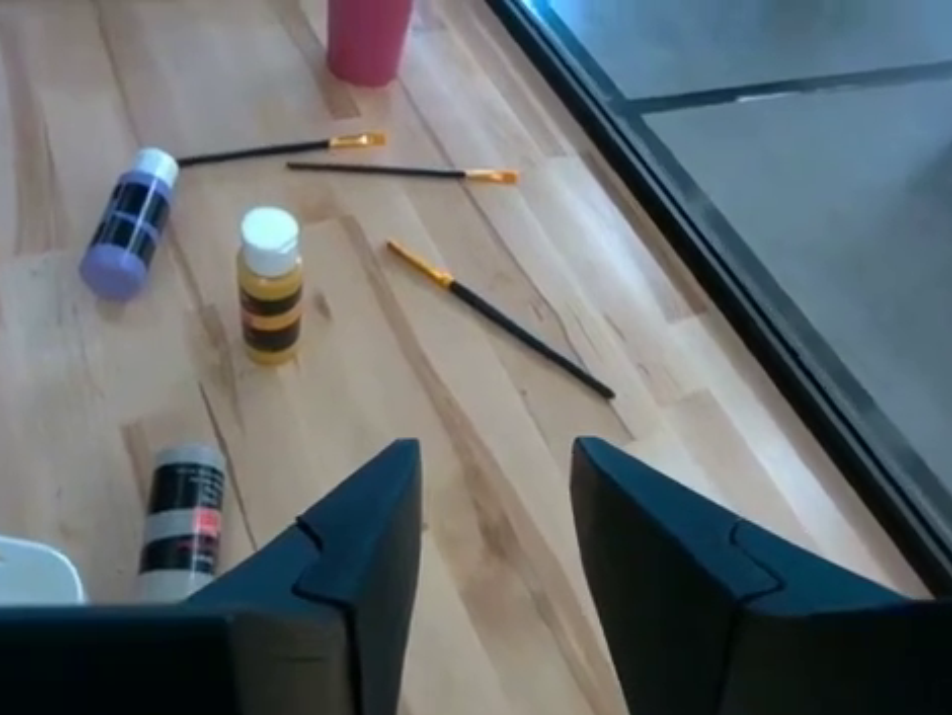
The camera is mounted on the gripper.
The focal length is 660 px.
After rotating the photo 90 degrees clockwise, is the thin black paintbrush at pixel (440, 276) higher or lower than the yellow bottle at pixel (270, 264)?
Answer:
lower
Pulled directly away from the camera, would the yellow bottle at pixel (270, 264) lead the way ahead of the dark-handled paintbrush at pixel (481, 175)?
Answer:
no
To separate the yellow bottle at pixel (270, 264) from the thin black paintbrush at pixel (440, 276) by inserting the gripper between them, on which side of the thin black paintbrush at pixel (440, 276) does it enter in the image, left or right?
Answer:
left
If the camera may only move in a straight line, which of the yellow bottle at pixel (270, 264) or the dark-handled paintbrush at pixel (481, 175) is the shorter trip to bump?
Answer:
the yellow bottle
